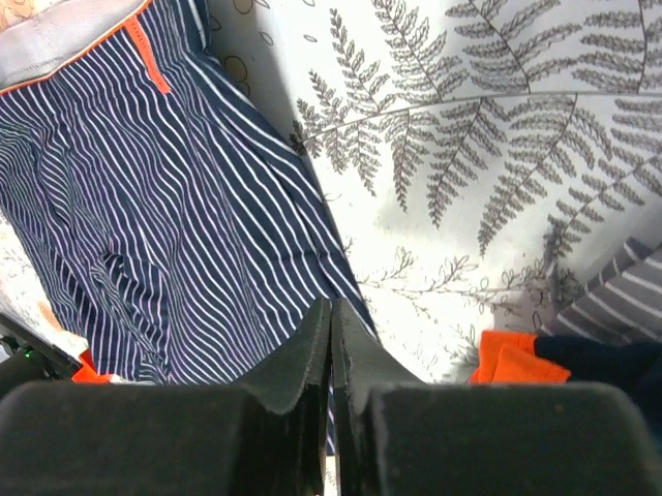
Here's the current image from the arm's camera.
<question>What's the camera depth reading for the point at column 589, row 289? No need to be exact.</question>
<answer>around 131 mm</answer>
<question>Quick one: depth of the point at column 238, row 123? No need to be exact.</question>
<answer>around 174 mm</answer>
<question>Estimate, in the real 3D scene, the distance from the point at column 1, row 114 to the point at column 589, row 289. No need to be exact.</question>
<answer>around 330 mm</answer>
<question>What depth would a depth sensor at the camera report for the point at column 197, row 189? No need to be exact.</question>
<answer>around 211 mm</answer>
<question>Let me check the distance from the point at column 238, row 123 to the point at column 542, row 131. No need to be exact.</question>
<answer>around 109 mm</answer>
